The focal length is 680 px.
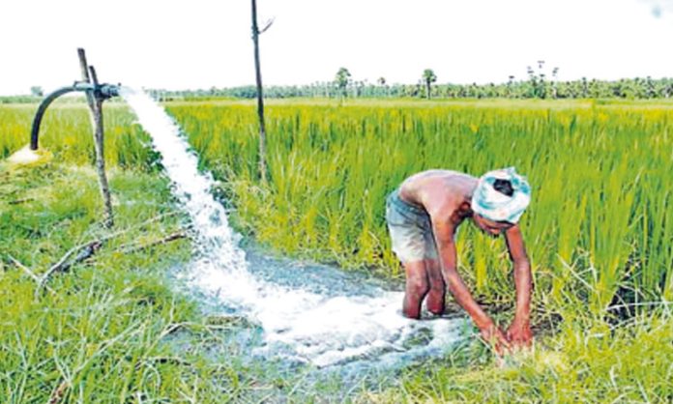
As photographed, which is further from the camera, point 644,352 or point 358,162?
point 358,162

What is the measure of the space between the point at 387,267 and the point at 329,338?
0.92m

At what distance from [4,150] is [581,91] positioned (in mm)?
21124

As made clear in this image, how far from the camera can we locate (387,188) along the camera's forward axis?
3752mm

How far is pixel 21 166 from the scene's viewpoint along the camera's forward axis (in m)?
3.53

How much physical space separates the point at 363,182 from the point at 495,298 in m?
1.04

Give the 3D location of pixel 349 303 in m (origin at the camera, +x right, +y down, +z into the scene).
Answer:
(0.06, 0.48, 3.23)

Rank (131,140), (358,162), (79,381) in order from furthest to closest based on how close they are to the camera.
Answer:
(131,140) > (358,162) > (79,381)

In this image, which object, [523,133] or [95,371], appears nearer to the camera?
[95,371]

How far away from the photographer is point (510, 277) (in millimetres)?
3129

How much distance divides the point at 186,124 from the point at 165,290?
3684 mm

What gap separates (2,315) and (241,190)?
2.43 metres

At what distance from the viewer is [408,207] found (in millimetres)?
2979

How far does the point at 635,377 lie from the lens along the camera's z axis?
207cm

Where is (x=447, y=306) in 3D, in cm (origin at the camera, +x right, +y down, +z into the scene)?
(51, 49, 317)

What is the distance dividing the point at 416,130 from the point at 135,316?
256 centimetres

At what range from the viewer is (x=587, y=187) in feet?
9.86

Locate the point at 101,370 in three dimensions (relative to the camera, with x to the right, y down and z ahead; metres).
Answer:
(-0.77, 0.55, 2.23)

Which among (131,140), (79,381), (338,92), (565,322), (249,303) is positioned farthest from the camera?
(338,92)

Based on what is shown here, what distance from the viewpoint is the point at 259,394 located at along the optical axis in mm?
2357

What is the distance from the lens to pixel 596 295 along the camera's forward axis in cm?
270

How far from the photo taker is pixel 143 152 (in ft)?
21.2

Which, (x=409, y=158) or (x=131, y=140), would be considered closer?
(x=409, y=158)
